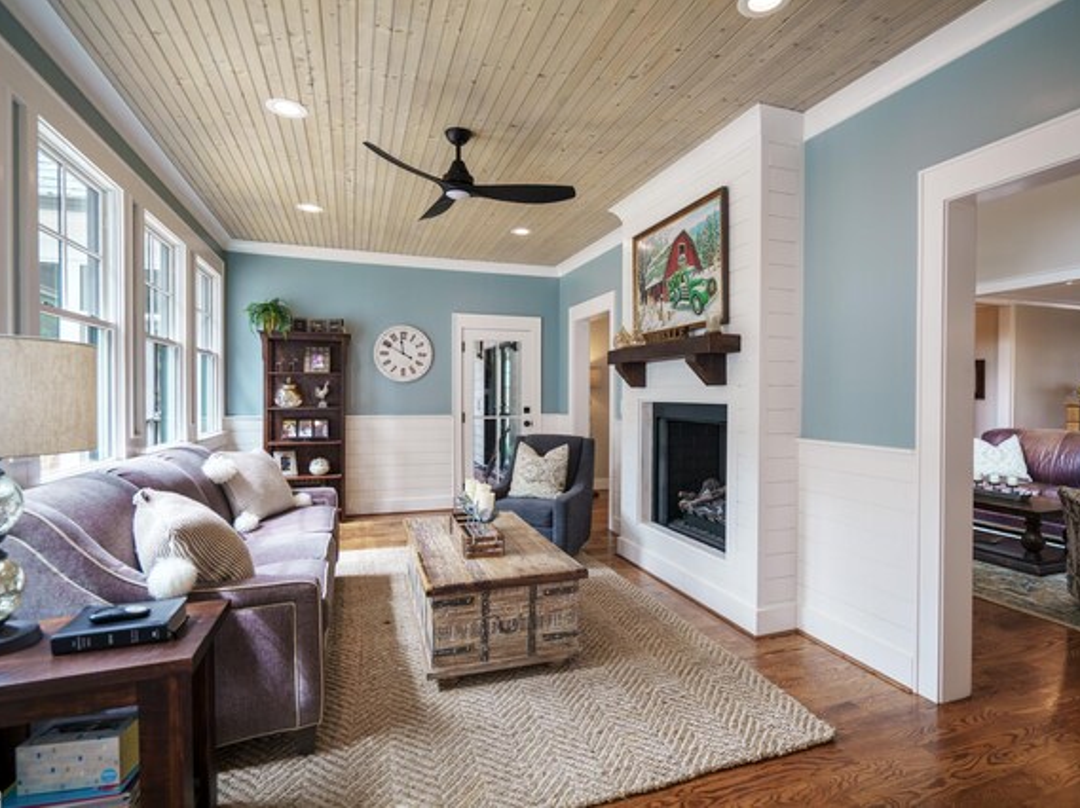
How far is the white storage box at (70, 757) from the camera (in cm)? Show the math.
Opposite edges: (15, 758), (139, 746)
Real size parallel to the image plane ~ 31.4 cm
Size in pixels = sqrt((139 - 15)**2 + (758 - 746)**2) = 125 px
Focal length ~ 560 px
Depth = focal length * real size / size in pixels = 560 * 31.4 / 125 = 140.7 cm
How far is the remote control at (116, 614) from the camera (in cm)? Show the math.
Opposite edges: (88, 618), (150, 608)
Real size parallel to the image plane ~ 16.7 cm
Size in pixels = sqrt((150 - 88)**2 + (618 - 608)**2) = 63 px
Depth = focal length * real size / size in pixels = 560 * 16.7 / 63 = 148.4 cm
